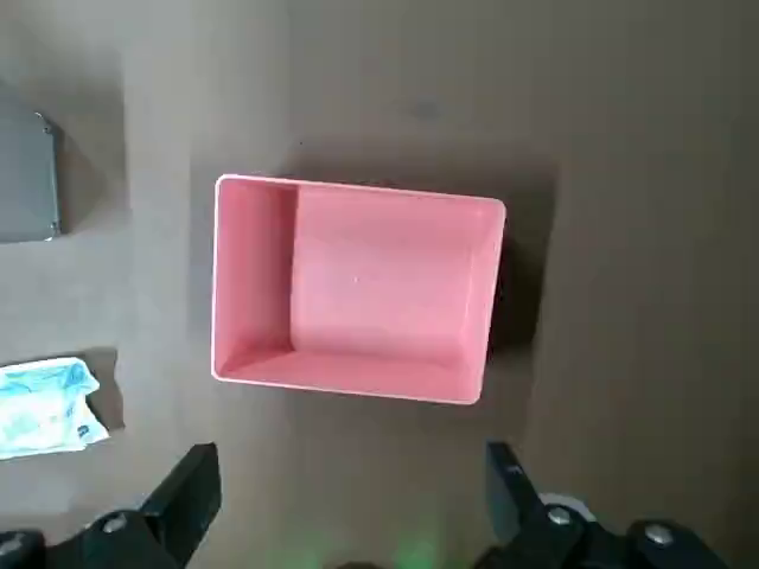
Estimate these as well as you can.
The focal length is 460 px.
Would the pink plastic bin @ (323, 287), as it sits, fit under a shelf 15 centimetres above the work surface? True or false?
True

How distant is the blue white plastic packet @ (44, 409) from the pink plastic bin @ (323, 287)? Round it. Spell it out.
Forty-four centimetres

